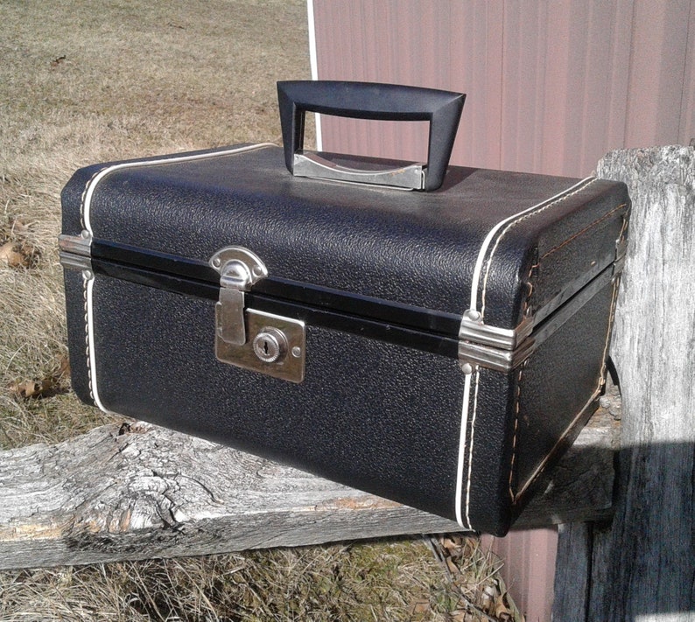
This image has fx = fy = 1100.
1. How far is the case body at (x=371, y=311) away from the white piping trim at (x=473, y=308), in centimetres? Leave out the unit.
6.7
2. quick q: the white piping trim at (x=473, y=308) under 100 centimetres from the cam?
yes
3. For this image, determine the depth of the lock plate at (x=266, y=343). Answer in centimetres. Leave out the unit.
71.4
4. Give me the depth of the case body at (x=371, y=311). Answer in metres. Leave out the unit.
0.670
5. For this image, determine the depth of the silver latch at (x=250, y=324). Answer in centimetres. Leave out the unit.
72.2
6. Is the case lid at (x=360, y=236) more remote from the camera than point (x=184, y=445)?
no
